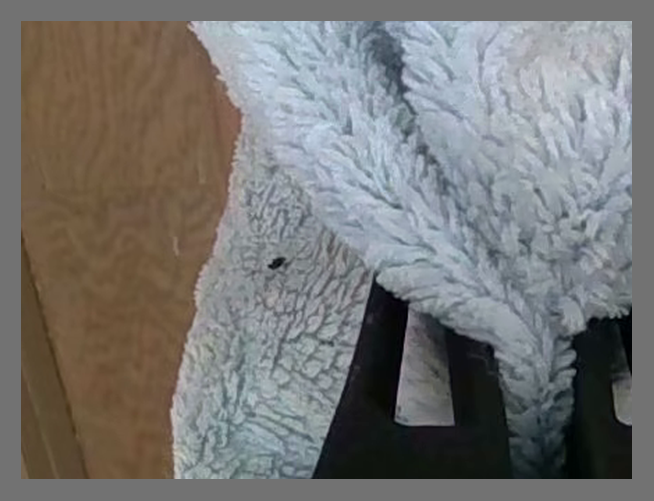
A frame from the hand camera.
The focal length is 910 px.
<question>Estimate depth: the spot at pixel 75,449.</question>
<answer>598 millimeters.</answer>
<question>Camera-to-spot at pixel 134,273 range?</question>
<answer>530 millimeters.</answer>
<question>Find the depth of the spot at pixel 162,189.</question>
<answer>500 millimeters.</answer>
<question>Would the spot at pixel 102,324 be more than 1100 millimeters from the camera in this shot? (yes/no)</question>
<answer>No.</answer>
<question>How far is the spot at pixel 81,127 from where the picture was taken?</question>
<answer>484 millimeters.</answer>
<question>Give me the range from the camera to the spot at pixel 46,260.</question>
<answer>531 millimeters.</answer>
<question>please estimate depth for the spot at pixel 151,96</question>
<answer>472 millimeters.</answer>
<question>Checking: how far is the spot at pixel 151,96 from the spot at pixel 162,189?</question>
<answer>54 millimeters.</answer>
